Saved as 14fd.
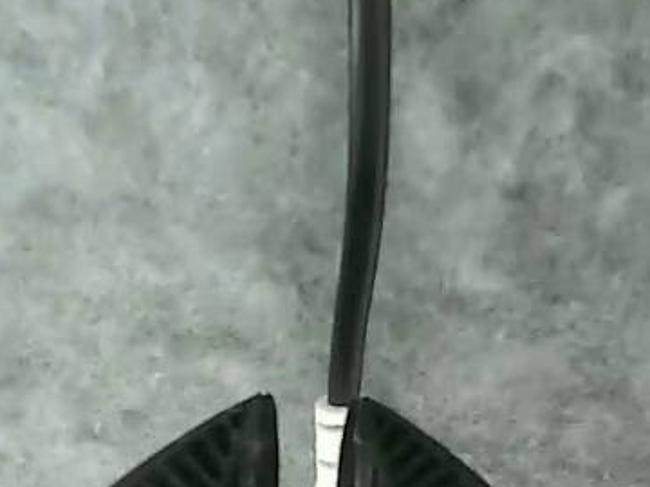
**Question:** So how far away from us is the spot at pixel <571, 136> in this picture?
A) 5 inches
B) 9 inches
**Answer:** A

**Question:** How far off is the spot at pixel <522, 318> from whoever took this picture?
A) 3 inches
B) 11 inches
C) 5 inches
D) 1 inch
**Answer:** C

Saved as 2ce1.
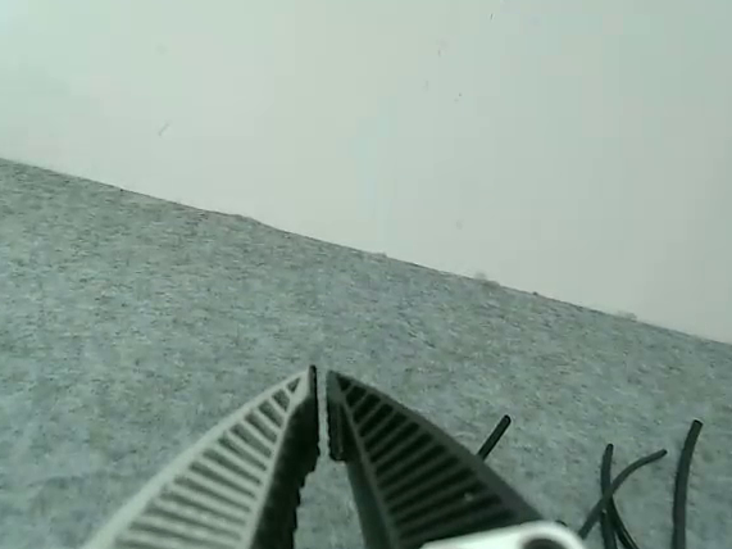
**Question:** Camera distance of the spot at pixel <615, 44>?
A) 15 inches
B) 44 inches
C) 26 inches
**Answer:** A

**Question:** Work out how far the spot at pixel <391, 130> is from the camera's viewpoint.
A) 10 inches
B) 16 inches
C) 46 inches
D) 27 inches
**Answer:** B

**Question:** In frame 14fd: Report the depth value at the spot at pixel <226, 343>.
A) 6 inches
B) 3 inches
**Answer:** A

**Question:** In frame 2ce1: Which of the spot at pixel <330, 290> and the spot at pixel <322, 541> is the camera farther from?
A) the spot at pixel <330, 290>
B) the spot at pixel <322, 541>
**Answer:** A

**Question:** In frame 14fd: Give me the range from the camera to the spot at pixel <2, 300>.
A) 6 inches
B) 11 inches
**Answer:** A

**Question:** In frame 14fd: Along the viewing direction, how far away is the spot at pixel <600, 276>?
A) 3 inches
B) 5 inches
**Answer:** B

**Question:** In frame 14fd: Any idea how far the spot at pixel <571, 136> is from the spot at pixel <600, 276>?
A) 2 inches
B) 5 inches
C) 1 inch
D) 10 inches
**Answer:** C

